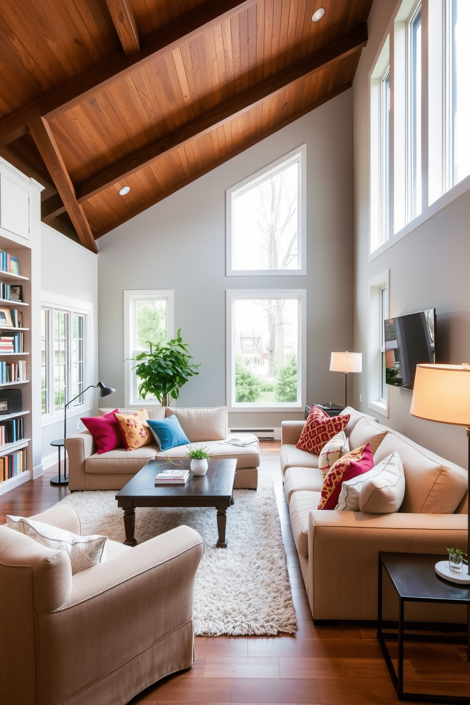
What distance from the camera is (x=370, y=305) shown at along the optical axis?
17.1 feet

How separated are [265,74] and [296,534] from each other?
5.23m

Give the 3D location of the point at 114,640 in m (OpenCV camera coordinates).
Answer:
(-0.43, 1.04, 1.51)

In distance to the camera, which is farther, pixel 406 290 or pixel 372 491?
pixel 406 290

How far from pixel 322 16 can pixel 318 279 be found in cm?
312

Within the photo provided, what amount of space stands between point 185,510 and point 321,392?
3378mm

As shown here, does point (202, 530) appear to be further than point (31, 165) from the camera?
No

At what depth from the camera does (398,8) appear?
3785 mm

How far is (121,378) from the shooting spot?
6.45m

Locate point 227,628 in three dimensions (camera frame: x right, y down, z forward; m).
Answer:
(-0.04, 1.36, 2.06)

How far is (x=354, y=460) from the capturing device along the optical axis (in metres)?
2.40

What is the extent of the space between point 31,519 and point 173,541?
1.97ft

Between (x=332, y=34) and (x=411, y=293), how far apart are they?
12.1 ft

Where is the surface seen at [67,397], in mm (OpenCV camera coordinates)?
(-2232, 595, 5566)

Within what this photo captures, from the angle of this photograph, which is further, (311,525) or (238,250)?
(238,250)

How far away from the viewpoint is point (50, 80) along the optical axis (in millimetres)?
3779

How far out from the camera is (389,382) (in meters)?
4.11

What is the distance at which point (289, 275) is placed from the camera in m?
6.30

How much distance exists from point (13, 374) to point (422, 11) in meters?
4.77

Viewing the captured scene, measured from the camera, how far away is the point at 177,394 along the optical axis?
614 centimetres

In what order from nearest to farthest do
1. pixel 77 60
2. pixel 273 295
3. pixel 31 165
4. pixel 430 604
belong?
pixel 430 604 → pixel 77 60 → pixel 31 165 → pixel 273 295

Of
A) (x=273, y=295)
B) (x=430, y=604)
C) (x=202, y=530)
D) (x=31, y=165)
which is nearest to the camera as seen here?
(x=430, y=604)

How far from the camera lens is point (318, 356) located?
6332 millimetres
